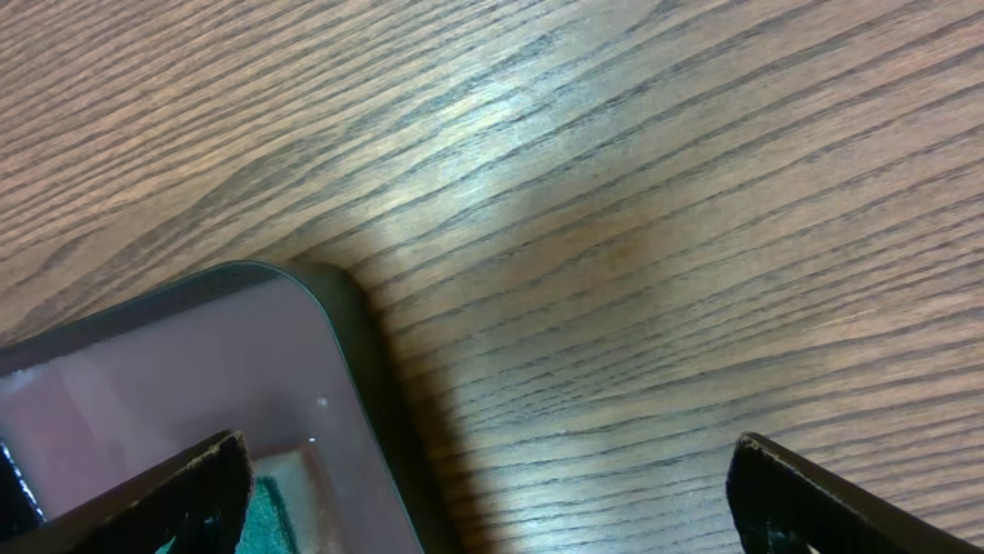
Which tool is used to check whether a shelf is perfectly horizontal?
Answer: A spirit level
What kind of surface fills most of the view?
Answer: Wood with a visible grain
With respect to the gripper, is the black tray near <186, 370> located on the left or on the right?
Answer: Left, that's it.
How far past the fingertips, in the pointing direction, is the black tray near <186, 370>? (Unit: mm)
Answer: Roughly 84 millimetres.
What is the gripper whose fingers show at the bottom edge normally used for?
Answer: It is used for grasping and holding objects so they can be picked up and moved.
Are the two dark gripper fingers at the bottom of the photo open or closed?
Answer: They are open, with a wide gap between them.
